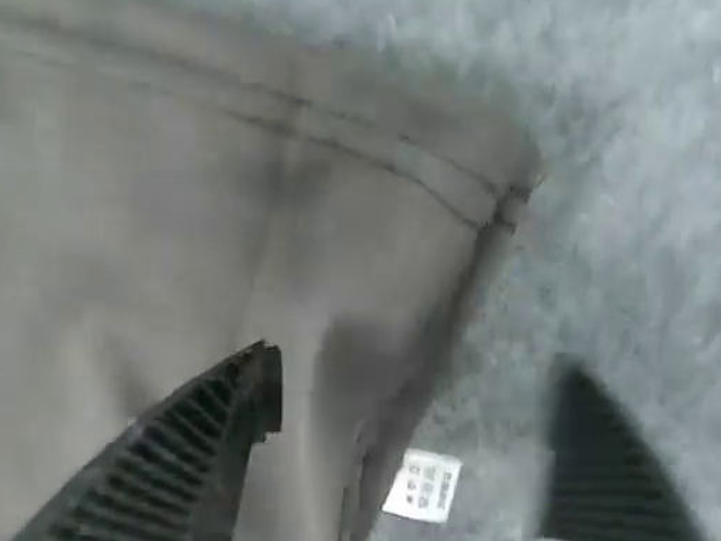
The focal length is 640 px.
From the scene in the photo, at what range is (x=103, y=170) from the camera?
0.15 meters

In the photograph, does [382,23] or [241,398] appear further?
[382,23]

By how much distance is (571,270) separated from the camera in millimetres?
152

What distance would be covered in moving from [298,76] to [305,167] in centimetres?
2.0

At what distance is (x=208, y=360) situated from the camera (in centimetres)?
15.4

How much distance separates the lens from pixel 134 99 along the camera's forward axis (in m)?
0.14

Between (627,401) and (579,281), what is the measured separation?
0.03 m

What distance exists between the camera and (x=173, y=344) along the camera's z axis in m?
0.15

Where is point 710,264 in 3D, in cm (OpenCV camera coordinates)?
(7.9, -0.1, 15.0)

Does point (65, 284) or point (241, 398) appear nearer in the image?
point (241, 398)

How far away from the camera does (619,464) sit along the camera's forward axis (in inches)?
3.90

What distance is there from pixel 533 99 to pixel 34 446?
0.15 meters

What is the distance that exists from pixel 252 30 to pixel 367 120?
3.4 cm

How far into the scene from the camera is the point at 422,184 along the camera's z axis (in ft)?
0.47

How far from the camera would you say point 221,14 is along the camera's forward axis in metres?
0.15

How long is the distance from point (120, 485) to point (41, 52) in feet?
0.35

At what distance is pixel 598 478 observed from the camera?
0.315 ft

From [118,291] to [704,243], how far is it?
0.14 m

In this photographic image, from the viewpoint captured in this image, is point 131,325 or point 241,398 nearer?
point 241,398

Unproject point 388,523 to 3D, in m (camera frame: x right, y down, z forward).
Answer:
(0.007, 0.065, 0.165)

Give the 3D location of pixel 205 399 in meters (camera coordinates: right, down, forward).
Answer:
(-0.027, 0.023, 0.110)
